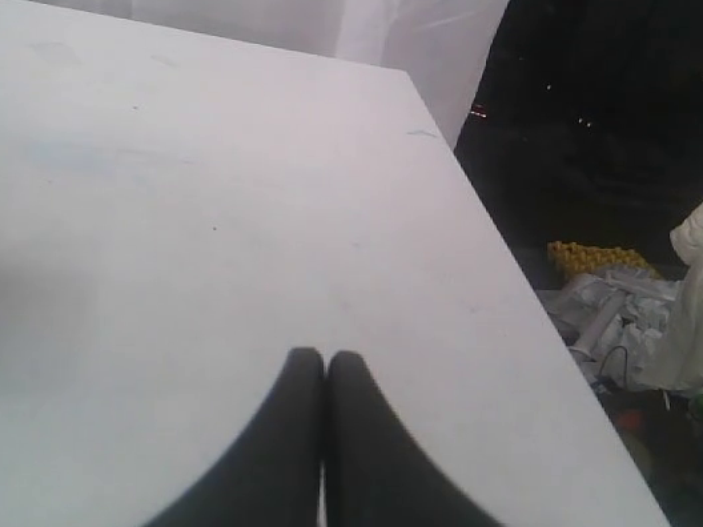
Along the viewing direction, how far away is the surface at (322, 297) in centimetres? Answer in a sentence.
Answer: It's 39.3 cm away.
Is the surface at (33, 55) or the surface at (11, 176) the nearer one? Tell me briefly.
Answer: The surface at (11, 176), it seems.
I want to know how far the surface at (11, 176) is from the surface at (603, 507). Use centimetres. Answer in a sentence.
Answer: The distance is about 38.5 cm.
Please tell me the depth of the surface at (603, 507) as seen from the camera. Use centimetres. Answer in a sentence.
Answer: The depth is 32.2 cm.
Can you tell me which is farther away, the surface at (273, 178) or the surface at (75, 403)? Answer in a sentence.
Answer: The farther one is the surface at (273, 178).
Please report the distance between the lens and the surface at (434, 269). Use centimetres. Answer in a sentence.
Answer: It's 44.7 cm away.
